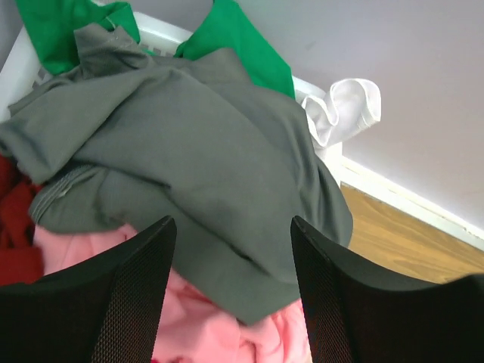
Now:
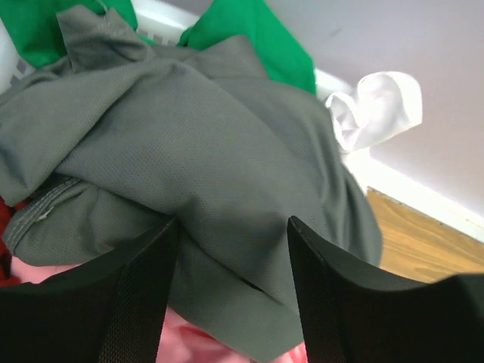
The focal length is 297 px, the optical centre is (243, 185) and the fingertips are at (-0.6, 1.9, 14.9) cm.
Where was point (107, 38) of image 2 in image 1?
[115, 50]
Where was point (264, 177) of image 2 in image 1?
[248, 163]
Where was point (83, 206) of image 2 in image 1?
[96, 186]
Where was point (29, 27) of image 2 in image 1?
[51, 40]
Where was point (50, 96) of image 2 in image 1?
[68, 96]
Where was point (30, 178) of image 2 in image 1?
[53, 163]
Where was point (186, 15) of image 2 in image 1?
[181, 31]
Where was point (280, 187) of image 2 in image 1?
[261, 172]
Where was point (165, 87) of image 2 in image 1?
[165, 89]
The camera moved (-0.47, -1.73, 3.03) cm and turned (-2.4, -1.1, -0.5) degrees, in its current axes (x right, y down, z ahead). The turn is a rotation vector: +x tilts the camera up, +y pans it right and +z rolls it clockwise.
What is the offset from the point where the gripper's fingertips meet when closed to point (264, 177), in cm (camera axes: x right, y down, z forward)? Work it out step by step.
Match in image 1: (248, 163)
Lens distortion: small
Without the rotation = (248, 163) rotated by (2.4, 1.1, 0.5) degrees = (254, 150)
Shift in y = 150 − 177 = -27 px
Pixels from centre = 150 − 185 = -35 px
Depth = (focal length × move down − pixels from centre × move ahead) / shift = (297 × (-1.73) − (-35) × 3.03) / (-27) = (-513.81 − (-106.05)) / (-27) = -407.76 / (-27) = 15.1 cm
Right of the camera = (x − centre x) × depth / focal length = (264 − 243) × 15.1 / 297 = 1.1 cm
Down from the camera = (y − centre y) × depth / focal length = (177 − 185) × 15.1 / 297 = -0.4 cm
Offset = (right, down, depth) − fingertips = (1.1, -0.4, 15.1) − (-0.6, 1.9, 14.9) = (1.7, -2.3, 0.2) cm
Would closing now pinch that exact spot? no
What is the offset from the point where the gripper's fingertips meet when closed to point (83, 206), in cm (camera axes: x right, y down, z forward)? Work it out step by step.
Match in image 1: (96, 186)
Lens distortion: small
Without the rotation = (96, 186) rotated by (2.4, 1.1, 0.5) degrees = (103, 172)
Shift in y = 172 − 206 = -34 px
Pixels from centre = 172 − 185 = -13 px
Depth = (focal length × move down − pixels from centre × move ahead) / shift = (297 × (-1.73) − (-13) × 3.03) / (-34) = (-513.81 − (-39.39)) / (-34) = -474.42 / (-34) = 14.0 cm
Right of the camera = (x − centre x) × depth / focal length = (83 − 243) × 14.0 / 297 = -7.5 cm
Down from the camera = (y − centre y) × depth / focal length = (206 − 185) × 14.0 / 297 = 1.0 cm
Offset = (right, down, depth) − fingertips = (-7.5, 1.0, 14.0) − (-0.6, 1.9, 14.9) = (-6.9, -0.9, -0.9) cm
Would closing now pinch that exact spot? no
